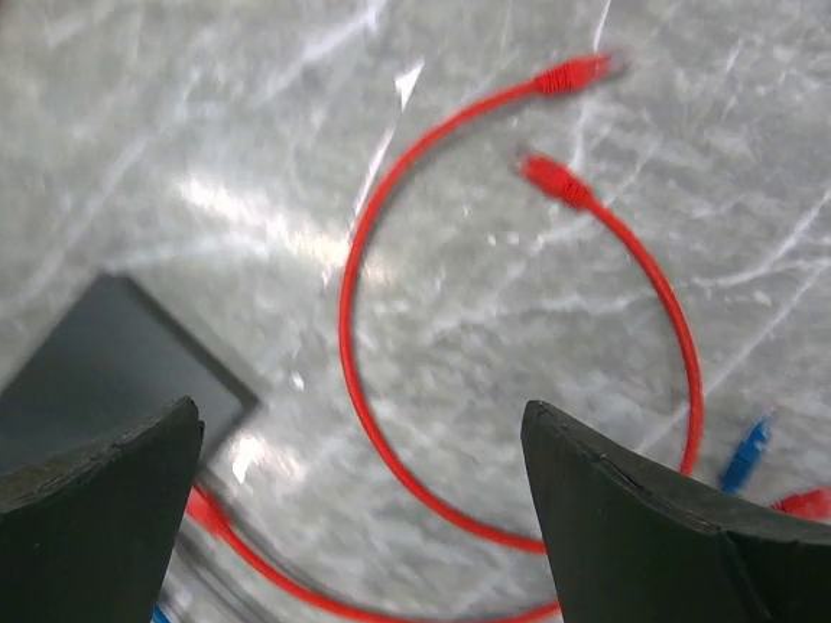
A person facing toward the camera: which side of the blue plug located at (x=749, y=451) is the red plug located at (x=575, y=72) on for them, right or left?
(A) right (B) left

A

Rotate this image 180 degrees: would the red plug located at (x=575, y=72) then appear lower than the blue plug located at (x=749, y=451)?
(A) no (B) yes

B

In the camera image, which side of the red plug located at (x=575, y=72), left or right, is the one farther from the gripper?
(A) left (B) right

B

